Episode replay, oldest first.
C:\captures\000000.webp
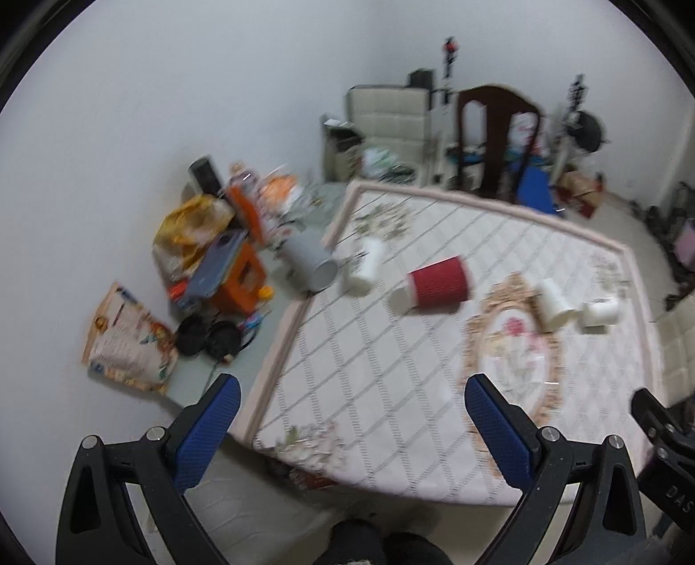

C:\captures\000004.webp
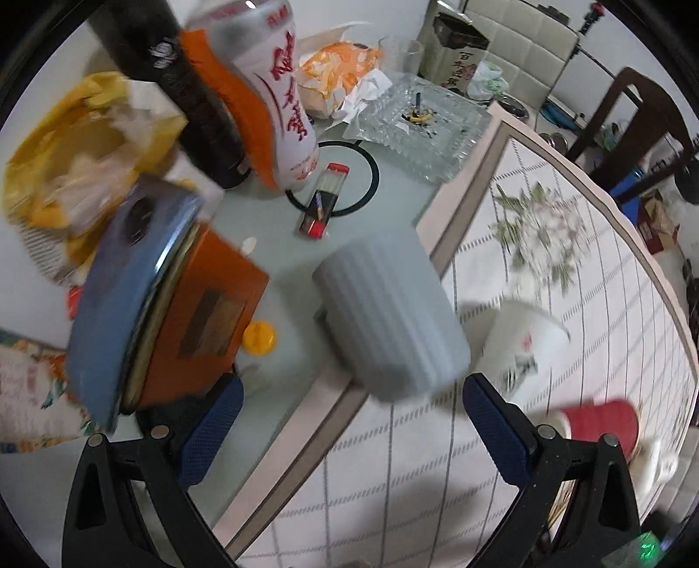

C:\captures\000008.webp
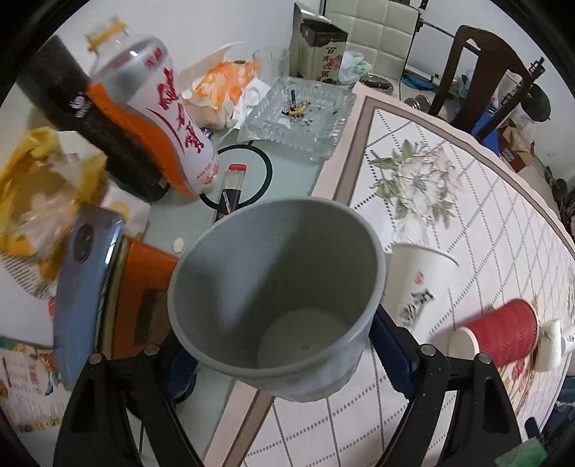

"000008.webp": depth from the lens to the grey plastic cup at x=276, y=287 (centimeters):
14.3
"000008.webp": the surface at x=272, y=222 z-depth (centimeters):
11.7
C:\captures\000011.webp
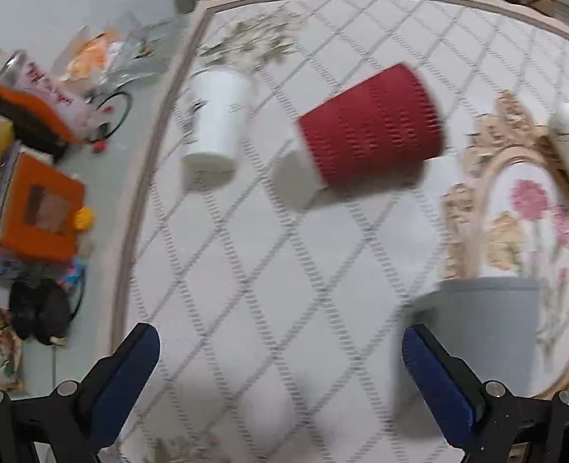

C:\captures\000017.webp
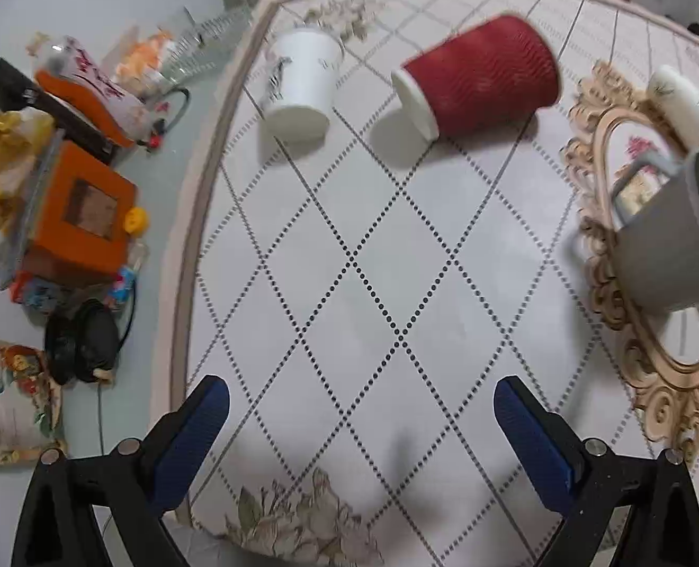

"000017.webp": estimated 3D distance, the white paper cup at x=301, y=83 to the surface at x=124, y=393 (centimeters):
31.9
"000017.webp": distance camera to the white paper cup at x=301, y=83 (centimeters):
21.0
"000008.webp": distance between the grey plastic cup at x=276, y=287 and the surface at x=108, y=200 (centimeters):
18.0
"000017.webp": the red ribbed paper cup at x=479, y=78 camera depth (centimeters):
16.8
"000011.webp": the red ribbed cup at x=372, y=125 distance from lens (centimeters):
19.6
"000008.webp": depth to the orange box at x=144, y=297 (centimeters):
13.9
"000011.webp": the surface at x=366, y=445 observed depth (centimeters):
19.5
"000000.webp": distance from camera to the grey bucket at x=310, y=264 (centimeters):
49.9
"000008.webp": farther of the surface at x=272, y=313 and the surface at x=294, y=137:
surface at x=294, y=137
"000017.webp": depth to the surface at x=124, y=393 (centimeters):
25.1
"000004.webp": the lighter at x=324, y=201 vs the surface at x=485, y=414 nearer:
surface at x=485, y=414
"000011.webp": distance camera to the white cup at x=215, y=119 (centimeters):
24.6
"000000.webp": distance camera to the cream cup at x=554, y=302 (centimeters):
39.9
